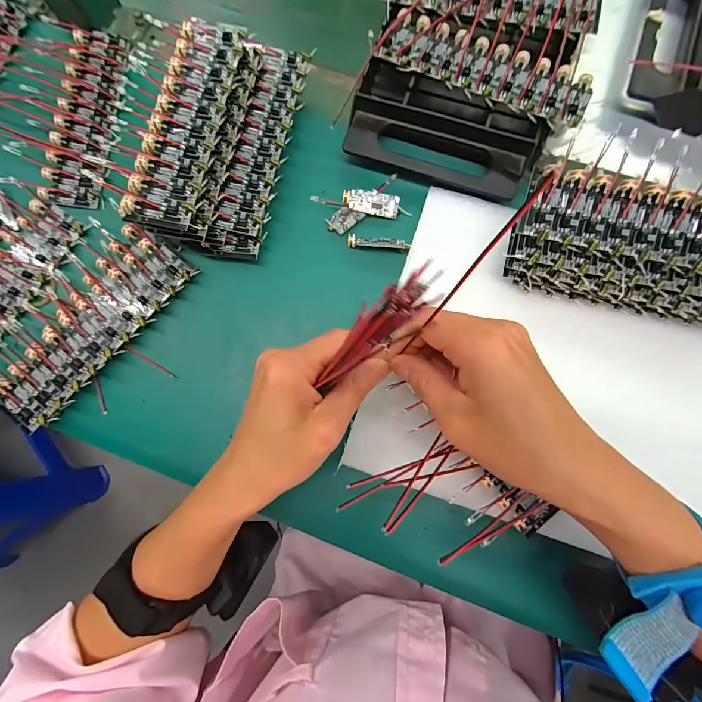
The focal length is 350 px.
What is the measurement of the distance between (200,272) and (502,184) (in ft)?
0.79

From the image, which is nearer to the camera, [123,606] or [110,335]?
[123,606]

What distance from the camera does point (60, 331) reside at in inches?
10.10

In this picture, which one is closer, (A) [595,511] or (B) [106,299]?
(A) [595,511]

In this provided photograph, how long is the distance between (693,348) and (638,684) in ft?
0.72

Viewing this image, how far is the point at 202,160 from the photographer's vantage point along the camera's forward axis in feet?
0.79

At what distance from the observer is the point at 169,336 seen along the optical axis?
0.874 ft

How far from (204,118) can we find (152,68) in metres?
0.05

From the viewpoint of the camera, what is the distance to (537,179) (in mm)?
225

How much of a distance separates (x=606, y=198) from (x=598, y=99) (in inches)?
4.67

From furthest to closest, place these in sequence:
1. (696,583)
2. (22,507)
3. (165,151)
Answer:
(22,507) > (165,151) > (696,583)

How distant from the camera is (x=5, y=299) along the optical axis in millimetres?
270

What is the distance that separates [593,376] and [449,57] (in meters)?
0.26

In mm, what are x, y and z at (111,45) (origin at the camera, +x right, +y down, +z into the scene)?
(-205, -261, 300)

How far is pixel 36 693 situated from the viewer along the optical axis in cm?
19.0

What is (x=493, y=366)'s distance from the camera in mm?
143

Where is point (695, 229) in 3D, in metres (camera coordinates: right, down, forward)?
(0.214, -0.075, 0.218)

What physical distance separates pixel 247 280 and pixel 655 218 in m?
0.28

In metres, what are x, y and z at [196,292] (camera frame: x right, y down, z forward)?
(-0.119, -0.045, 0.270)

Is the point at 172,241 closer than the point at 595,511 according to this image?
No

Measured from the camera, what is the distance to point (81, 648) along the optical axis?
0.672ft

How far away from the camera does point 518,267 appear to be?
237 mm

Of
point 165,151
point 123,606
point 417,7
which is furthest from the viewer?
point 417,7
